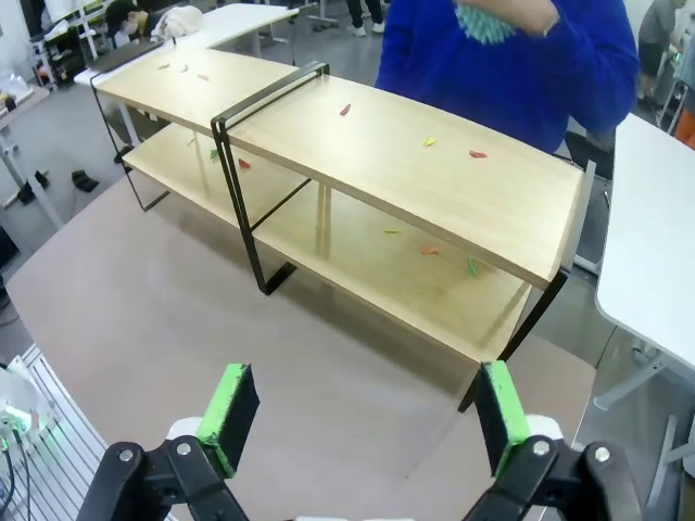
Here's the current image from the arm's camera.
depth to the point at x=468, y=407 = 57.2 centimetres
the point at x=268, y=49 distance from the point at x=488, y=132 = 360.5 centimetres
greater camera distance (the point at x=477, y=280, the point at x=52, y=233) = the point at x=52, y=233
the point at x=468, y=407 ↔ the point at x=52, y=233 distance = 255.1 centimetres
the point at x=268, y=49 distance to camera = 333.2 centimetres
